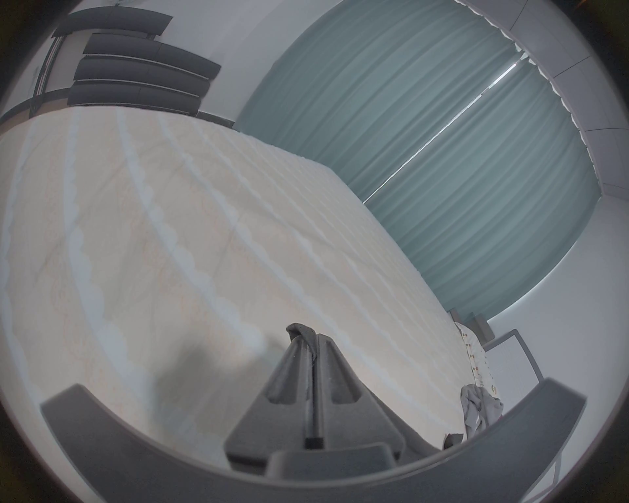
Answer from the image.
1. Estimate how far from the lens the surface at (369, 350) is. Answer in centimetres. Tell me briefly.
Estimated at 20.8 centimeters.
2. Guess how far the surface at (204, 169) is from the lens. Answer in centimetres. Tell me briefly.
20.3 centimeters, roughly.
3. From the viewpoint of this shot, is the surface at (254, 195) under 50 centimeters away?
Yes
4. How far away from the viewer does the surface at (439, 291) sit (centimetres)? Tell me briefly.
Maybe 130.1 centimeters.
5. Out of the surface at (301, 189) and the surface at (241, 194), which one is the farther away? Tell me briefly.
Looks like the surface at (301, 189).
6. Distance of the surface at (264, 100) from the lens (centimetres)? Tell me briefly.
Approximately 137.1 centimeters.
